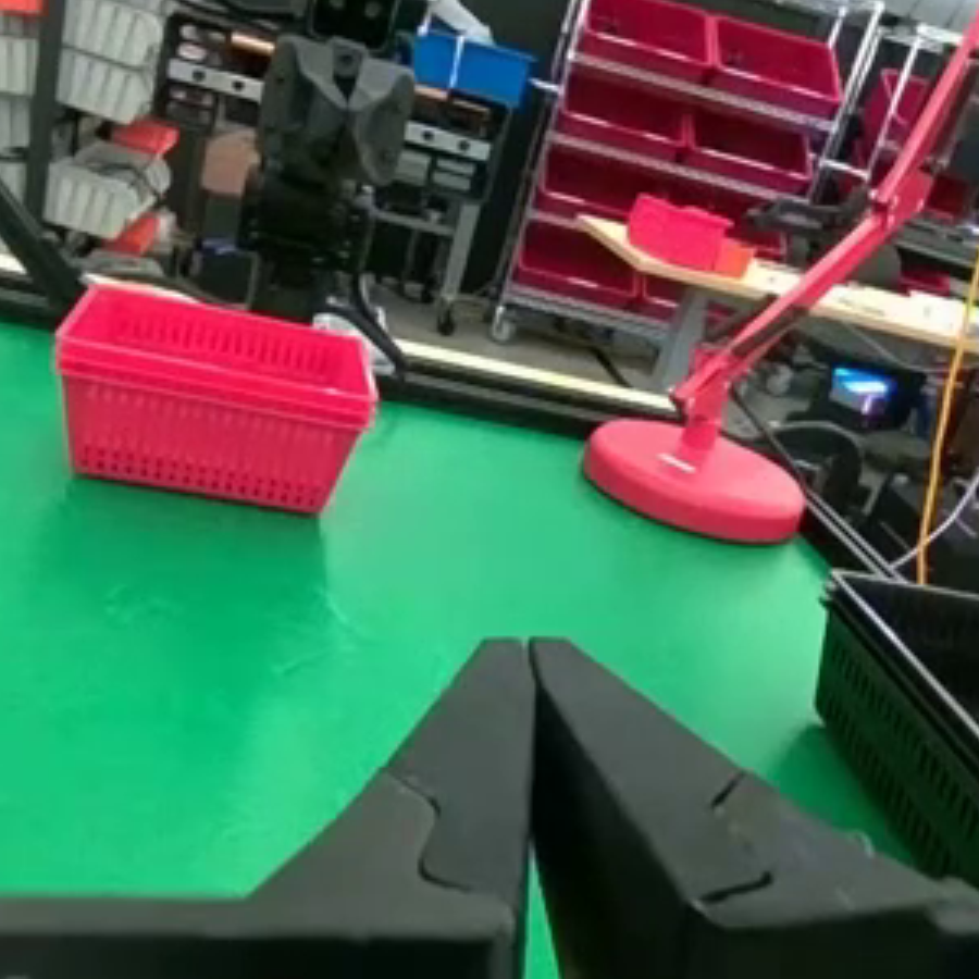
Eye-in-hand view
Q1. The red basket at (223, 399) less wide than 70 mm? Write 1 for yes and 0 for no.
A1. 0

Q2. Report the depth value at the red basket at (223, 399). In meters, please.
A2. 0.487

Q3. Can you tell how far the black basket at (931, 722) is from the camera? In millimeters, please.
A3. 367

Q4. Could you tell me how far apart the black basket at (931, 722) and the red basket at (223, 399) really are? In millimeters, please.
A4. 319

